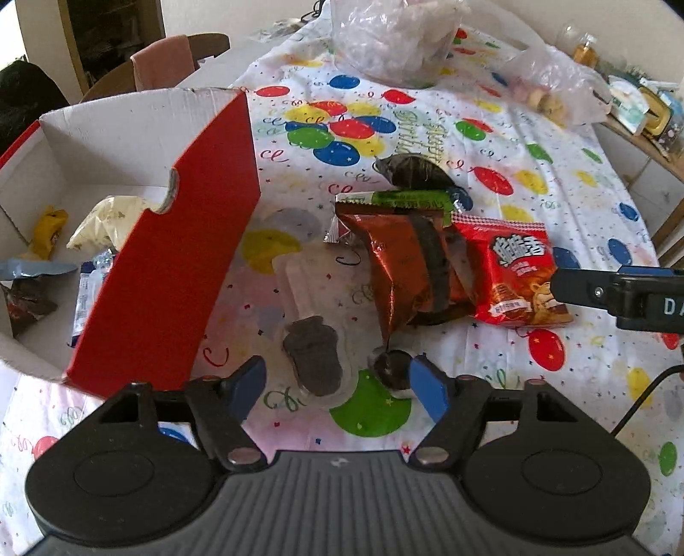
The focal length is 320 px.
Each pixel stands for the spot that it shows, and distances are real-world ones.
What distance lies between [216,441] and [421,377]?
3.42 inches

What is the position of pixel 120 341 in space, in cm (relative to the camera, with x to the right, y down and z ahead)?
(-9.7, 2.5, 11.6)

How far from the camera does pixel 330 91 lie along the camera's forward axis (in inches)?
15.52

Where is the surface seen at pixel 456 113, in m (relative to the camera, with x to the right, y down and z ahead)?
(0.169, -0.244, 0.389)

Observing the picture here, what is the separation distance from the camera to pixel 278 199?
0.902ft

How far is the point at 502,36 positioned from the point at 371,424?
101.4 centimetres

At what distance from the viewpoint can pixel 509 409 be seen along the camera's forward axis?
0.080 meters

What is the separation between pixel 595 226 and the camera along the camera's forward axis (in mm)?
301

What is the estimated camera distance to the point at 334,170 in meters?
0.301

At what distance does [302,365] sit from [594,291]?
0.576 ft

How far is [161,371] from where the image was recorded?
154 mm

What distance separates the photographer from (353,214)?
0.693ft

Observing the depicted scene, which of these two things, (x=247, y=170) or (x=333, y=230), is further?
(x=333, y=230)

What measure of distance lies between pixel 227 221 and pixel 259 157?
126 millimetres

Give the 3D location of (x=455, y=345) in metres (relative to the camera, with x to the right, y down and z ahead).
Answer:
(0.083, 0.043, 0.214)

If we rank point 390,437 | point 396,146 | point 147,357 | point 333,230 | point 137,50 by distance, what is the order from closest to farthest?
1. point 147,357
2. point 390,437
3. point 333,230
4. point 396,146
5. point 137,50

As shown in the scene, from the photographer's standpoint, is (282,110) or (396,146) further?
(282,110)

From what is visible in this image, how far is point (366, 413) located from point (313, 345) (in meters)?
0.056

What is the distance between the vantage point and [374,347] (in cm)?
21.0

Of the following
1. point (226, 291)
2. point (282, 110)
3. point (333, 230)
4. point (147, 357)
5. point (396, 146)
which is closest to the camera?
point (147, 357)

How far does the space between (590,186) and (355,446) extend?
465 mm

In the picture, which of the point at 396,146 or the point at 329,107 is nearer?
the point at 396,146

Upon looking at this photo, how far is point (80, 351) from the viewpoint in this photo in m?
0.091
